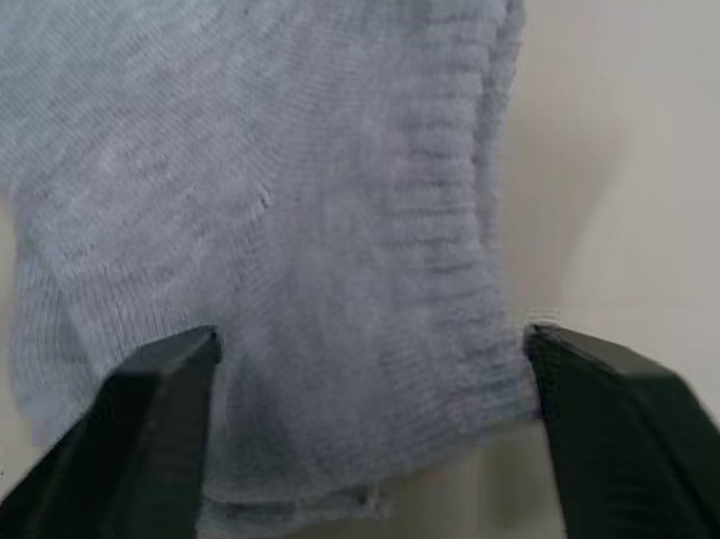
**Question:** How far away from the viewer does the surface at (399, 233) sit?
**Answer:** 3.7 inches.

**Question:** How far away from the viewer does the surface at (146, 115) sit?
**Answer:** 4.8 inches.

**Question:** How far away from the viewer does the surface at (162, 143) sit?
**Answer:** 4.7 inches.

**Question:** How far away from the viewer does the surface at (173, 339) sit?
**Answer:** 3.5 inches.

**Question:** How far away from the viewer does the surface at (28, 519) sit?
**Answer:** 2.4 inches.

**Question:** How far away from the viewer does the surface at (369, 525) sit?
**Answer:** 3.9 inches.

